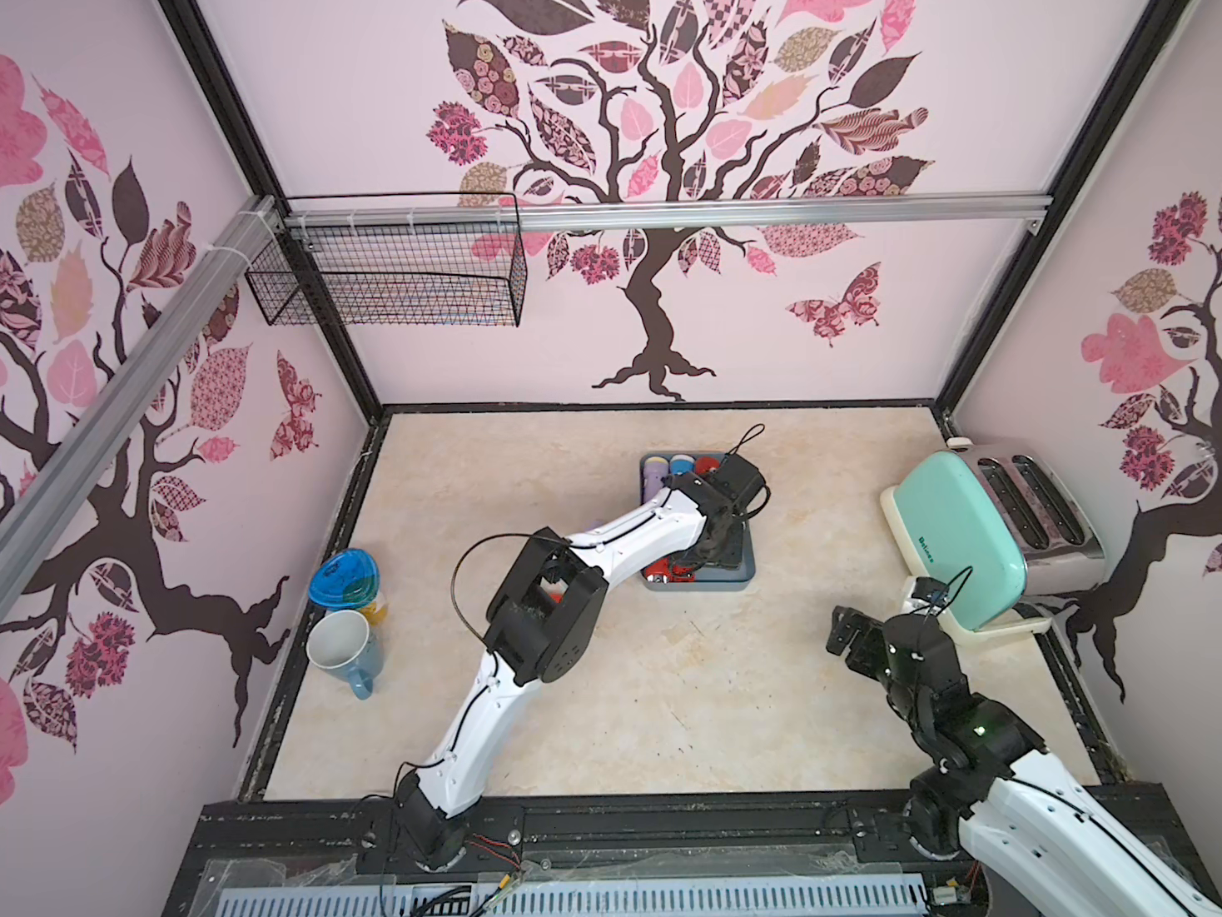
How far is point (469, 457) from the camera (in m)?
1.17
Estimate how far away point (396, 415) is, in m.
1.24
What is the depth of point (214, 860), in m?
0.74
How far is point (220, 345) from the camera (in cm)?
82.1
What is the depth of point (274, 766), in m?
0.81
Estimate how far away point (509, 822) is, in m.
0.76
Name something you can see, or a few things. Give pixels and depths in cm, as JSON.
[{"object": "black base rail", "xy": [863, 834], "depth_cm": 74.5}]
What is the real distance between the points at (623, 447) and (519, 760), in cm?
57.4
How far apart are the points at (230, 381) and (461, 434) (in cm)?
42.5
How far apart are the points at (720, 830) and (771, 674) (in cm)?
21.8
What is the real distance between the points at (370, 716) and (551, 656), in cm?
43.7
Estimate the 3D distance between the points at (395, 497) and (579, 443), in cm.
35.3
